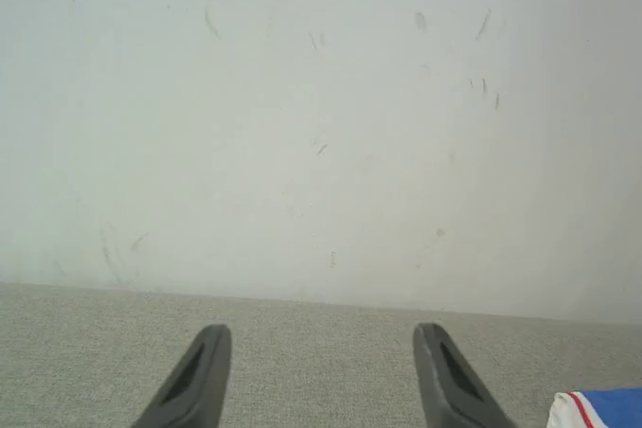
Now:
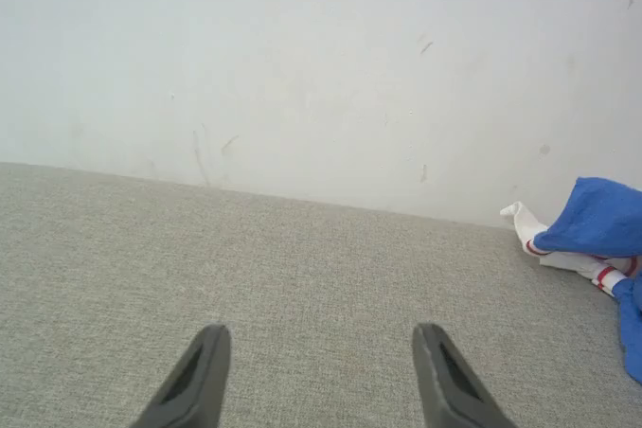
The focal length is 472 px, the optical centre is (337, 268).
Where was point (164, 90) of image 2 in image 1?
[68, 194]
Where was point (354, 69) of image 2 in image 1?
[257, 169]
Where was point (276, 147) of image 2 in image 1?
[185, 243]
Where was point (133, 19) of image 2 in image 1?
[33, 129]
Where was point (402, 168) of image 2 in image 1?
[311, 256]
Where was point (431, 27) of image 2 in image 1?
[325, 131]
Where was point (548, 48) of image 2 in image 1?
[431, 146]
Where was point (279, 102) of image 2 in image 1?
[187, 201]
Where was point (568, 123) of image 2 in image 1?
[457, 209]
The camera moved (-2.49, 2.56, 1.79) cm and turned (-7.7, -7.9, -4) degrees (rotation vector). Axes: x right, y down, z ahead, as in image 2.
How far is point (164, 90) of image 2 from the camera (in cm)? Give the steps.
In image 1: (68, 194)
Lens distortion: small
Corrected for the turn = (68, 194) rotated by (7.7, 7.9, 4) degrees = (149, 118)
Shift in y = 118 - 90 = 28 px
Pixels from centre = 118 - 268 = -150 px
Depth = (focal length * move down - pixels from centre * move ahead) / shift = (472 * 2.56 - (-150) * 1.79) / 28 = (1208.32 - (-268.5)) / 28 = 1476.82 / 28 = 52.7 cm
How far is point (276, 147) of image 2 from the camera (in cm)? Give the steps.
In image 1: (185, 243)
Lens distortion: small
Corrected for the turn = (185, 243) rotated by (7.7, 7.9, 4) degrees = (256, 172)
Shift in y = 172 - 147 = 25 px
Pixels from centre = 172 - 268 = -96 px
Depth = (focal length * move down - pixels from centre * move ahead) / shift = (472 * 2.56 - (-96) * 1.79) / 25 = (1208.32 - (-171.84)) / 25 = 1380.16 / 25 = 55.2 cm
